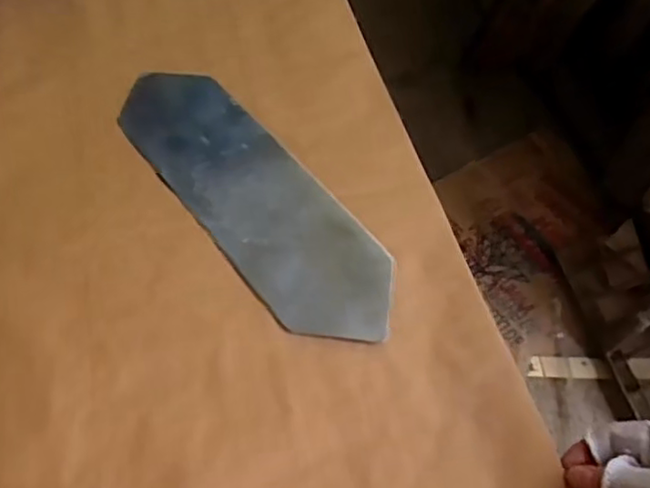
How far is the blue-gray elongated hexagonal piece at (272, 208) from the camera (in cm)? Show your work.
Endpoints: (132, 85), (384, 339)
Physical span: about 28.8 cm
Span in the image = sqrt((384 - 132)^2 + (339 - 85)^2) = 358 px
Focal length: about 660 px
Distance = focal length * physical span / span in the image = 660 * 28.8 / 358 = 53.1 cm
